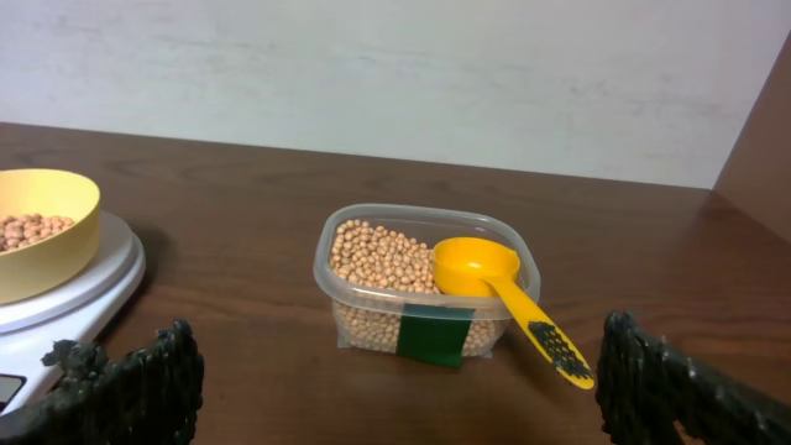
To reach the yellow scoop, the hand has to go right.
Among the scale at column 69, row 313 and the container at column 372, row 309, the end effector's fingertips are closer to the container.
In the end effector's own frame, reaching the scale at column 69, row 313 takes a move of 22cm left, 10cm down and 15cm forward.
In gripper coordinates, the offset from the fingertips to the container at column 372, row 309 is 1cm left, 9cm down and 14cm forward.
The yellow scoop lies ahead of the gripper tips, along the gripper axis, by 19cm.
